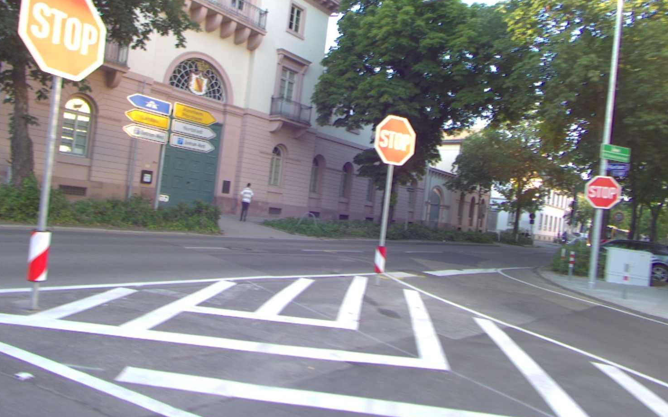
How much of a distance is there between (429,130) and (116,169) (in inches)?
578

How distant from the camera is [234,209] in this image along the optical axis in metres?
23.3

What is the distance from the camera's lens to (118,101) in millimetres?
17920

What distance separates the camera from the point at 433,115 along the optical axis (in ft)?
69.5

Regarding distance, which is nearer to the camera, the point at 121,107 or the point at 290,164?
the point at 121,107

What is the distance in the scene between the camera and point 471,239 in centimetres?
3267

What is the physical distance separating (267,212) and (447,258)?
35.5ft

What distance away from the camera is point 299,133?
2570 centimetres

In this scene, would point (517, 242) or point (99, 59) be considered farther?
point (517, 242)

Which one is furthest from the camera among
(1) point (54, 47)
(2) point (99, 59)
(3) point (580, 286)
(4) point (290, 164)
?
(4) point (290, 164)

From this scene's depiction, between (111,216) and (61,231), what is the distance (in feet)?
8.26

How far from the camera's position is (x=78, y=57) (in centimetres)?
445

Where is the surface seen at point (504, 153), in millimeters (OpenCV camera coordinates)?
(12835, -3980, 34532)

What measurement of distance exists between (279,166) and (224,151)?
396 cm

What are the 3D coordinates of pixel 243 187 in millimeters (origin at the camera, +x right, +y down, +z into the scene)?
(-4866, -1070, 23430)

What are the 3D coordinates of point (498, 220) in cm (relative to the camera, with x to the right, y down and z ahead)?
(2404, 164, 6742)

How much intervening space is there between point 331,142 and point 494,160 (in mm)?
12314

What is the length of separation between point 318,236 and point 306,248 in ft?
18.3

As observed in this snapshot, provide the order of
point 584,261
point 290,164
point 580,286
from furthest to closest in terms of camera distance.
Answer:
point 290,164 > point 584,261 > point 580,286

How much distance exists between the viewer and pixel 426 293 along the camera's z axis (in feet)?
28.5

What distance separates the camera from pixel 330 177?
29763 millimetres

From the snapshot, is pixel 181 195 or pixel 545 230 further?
pixel 545 230

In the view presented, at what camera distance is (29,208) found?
11.0 m
